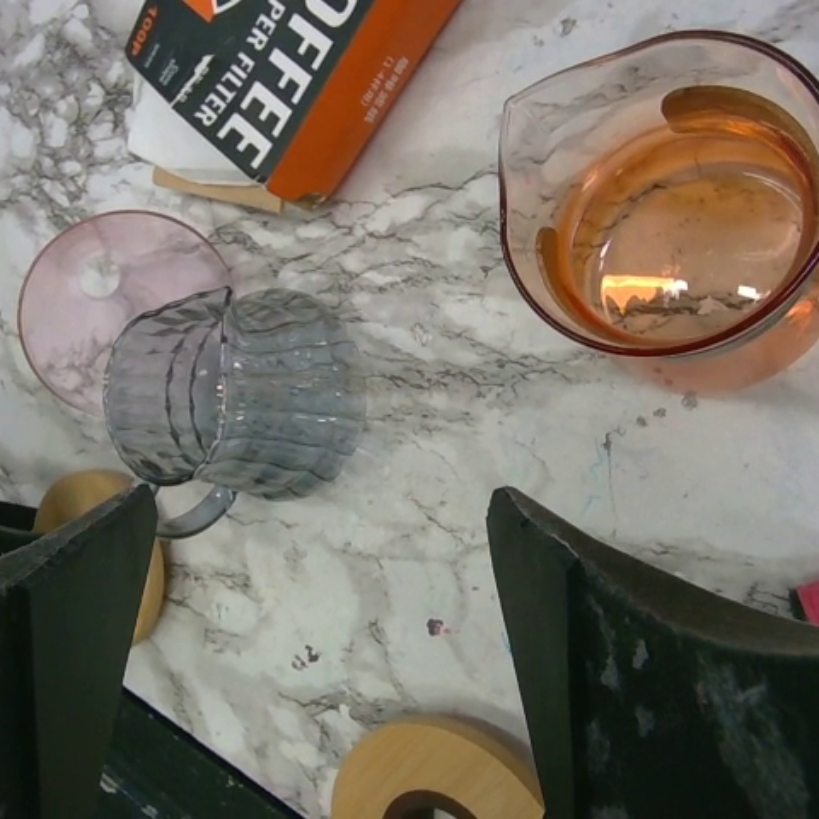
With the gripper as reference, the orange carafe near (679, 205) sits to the right.
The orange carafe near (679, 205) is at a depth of twenty-six centimetres.
